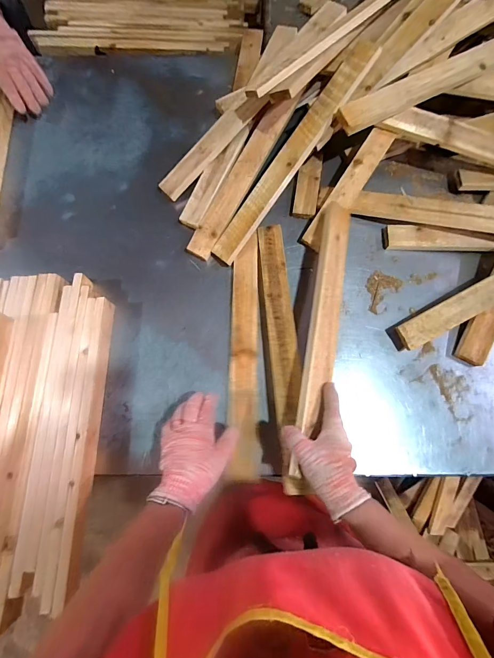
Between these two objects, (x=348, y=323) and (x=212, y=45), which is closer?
(x=348, y=323)

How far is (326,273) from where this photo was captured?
22.38 inches

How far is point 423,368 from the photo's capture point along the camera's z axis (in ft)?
2.008

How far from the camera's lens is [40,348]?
57.1cm

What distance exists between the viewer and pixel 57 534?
19.59 inches

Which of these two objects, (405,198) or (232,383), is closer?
(232,383)

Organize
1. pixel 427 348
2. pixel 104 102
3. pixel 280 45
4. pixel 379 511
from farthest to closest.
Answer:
pixel 104 102 > pixel 280 45 > pixel 427 348 > pixel 379 511

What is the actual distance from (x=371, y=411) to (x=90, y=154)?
0.849m

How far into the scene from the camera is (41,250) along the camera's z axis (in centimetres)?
67.1

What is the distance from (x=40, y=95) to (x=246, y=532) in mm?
1049

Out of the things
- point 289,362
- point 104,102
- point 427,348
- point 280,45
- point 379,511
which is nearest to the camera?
point 379,511

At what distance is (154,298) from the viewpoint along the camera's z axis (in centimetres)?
64.3

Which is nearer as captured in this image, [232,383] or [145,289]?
[232,383]

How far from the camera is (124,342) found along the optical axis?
0.617 m

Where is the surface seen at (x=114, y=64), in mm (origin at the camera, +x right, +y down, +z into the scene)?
(-345, -688, 806)

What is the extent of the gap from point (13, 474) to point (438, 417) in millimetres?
755

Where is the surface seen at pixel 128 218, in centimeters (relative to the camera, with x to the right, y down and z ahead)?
(-26.3, -24.4, 68.7)

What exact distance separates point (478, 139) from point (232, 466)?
0.807 meters

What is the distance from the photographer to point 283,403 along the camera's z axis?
0.543 metres

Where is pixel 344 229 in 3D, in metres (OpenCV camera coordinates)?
(0.192, -0.198, 0.613)

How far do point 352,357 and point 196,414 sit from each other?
0.326m

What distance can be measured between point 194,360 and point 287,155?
451 millimetres

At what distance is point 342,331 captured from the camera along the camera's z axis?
63.2cm
